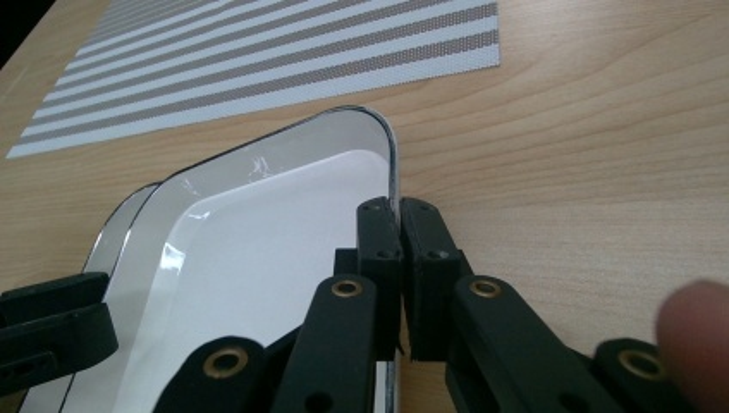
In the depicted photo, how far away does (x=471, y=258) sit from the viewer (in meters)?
0.144

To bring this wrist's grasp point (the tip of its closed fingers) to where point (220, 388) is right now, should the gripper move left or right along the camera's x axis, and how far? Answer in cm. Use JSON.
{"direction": "left", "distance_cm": 2.8}

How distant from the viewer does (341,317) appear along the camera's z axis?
0.061m

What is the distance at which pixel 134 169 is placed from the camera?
263mm

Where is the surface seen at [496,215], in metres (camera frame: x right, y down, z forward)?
(0.052, 0.004, 0.148)

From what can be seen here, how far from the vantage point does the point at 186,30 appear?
339mm

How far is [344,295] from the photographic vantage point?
68 millimetres

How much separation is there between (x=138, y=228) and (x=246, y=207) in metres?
0.057

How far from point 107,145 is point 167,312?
0.185 metres

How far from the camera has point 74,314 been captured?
0.436 ft

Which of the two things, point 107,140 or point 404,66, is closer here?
point 404,66

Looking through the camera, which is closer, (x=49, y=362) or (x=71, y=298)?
(x=49, y=362)

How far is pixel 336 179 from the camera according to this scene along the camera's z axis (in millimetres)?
169

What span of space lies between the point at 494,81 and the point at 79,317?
198 mm

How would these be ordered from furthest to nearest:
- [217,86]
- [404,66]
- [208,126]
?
[217,86], [208,126], [404,66]

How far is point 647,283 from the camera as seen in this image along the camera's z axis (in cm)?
11.9

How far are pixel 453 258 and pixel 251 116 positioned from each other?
0.656ft

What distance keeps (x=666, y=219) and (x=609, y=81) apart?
0.065 meters

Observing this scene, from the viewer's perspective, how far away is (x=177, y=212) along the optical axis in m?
0.202

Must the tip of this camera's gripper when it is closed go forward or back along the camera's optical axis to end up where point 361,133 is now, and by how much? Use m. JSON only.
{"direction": "forward", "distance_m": 0.051}

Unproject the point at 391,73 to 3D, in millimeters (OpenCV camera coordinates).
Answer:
(15, -74, 209)

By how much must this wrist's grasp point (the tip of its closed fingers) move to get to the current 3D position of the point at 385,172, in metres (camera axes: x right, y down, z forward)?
(0.000, -0.020, 0.044)

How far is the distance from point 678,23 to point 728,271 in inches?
4.30

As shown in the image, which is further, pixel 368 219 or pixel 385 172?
pixel 385 172

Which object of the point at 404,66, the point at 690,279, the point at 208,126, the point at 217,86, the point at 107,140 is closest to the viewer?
the point at 690,279

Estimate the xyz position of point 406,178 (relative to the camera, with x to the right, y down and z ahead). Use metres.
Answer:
(0.020, -0.013, 0.173)

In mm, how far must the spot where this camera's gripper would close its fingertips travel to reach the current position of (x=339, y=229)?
47
